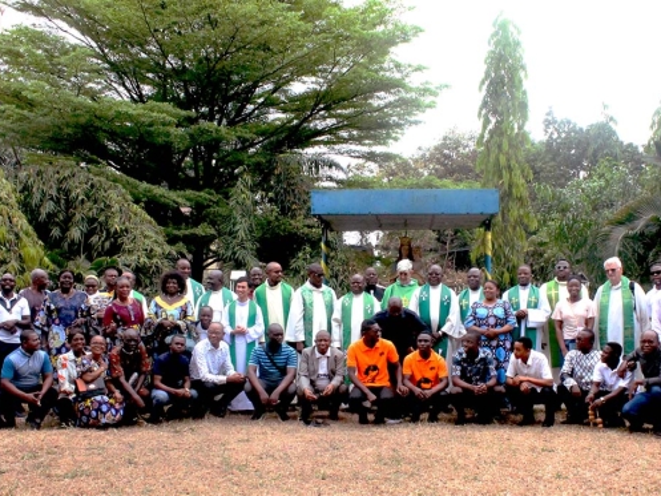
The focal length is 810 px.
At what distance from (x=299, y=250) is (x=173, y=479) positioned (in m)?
12.4

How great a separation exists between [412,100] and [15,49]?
27.8ft

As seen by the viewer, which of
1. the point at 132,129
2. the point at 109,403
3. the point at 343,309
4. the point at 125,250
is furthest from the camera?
the point at 132,129

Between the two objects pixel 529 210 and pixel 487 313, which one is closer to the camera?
pixel 487 313

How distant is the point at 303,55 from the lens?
1693 centimetres

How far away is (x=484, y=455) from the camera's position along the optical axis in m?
6.59

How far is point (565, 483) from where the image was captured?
5574mm

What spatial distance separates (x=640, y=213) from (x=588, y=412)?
5.49 metres

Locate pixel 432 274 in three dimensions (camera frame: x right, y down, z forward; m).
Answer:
(1.18, 0.31, 9.25)

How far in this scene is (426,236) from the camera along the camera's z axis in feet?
84.3

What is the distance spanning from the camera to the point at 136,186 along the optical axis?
1659cm

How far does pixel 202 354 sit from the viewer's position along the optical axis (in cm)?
871

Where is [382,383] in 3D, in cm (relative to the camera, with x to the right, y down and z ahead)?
(54, 142, 844)

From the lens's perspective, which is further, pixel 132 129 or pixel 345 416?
pixel 132 129

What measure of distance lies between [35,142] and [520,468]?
1398 cm

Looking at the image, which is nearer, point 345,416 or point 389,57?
point 345,416

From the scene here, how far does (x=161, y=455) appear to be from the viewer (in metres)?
6.63

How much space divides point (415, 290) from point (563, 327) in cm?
176

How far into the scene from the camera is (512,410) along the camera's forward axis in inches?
355

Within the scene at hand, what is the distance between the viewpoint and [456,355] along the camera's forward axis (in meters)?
8.58

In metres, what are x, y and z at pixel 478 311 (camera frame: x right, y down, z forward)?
(1.63, 0.71, 8.86)

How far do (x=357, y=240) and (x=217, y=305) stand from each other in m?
12.8

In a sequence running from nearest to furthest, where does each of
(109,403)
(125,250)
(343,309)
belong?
(109,403)
(343,309)
(125,250)
